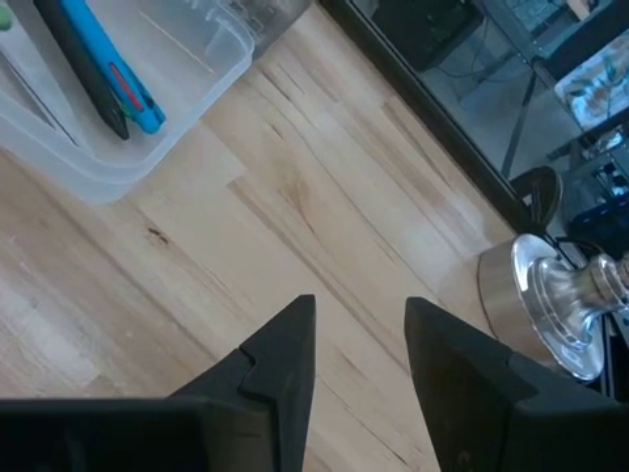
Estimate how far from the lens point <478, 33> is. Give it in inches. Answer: 120.0 inches
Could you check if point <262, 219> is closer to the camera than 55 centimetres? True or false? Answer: true
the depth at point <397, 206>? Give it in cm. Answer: 32.7 centimetres
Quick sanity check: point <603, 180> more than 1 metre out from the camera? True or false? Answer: true
